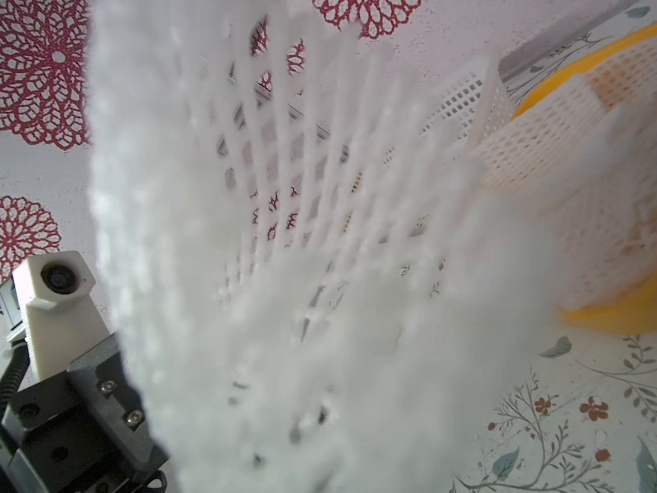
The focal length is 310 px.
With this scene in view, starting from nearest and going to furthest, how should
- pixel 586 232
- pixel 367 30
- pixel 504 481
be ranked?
pixel 586 232 → pixel 504 481 → pixel 367 30

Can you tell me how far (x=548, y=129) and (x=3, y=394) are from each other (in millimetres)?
421

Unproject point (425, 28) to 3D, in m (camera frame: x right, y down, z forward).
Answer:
(0.162, -0.346, 0.555)

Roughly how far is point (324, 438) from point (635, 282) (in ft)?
0.78

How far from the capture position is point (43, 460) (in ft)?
0.40

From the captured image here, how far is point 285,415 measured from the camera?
0.318 ft

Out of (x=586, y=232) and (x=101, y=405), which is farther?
(x=586, y=232)

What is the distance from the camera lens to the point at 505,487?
0.28 meters

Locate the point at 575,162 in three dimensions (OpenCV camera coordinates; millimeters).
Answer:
(187, -60, 258)

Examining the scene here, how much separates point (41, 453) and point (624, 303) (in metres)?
0.33

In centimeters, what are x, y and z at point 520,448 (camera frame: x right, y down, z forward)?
(16.6, 16.5, 28.5)

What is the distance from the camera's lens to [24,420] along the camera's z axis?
0.12 metres

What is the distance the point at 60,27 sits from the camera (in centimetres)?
63.7

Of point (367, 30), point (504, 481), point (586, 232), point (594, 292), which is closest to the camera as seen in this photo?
point (594, 292)

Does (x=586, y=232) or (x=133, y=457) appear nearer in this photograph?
(x=133, y=457)

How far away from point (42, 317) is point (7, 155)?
668 mm

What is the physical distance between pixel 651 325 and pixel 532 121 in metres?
0.17

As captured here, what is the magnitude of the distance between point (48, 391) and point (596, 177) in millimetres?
366

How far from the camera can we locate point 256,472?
91mm

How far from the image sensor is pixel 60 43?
2.080 feet

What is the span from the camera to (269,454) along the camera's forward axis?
9.2 centimetres

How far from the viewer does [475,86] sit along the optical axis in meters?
0.46

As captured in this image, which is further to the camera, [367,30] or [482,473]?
[367,30]
